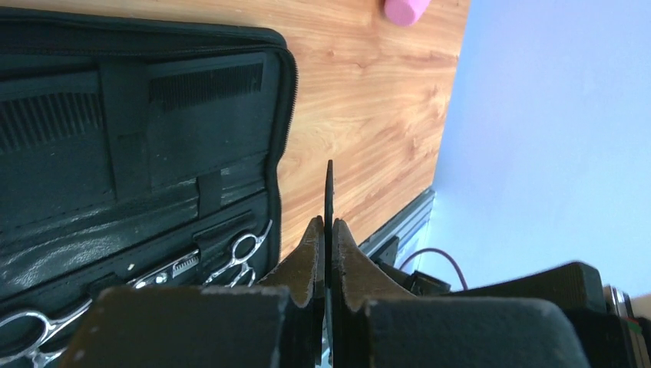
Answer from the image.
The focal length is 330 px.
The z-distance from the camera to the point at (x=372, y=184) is 46.2 cm.
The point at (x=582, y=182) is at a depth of 58.6 cm.
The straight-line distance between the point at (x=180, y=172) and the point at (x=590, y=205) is 68.2 cm.
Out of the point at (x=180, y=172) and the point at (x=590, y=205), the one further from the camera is the point at (x=590, y=205).
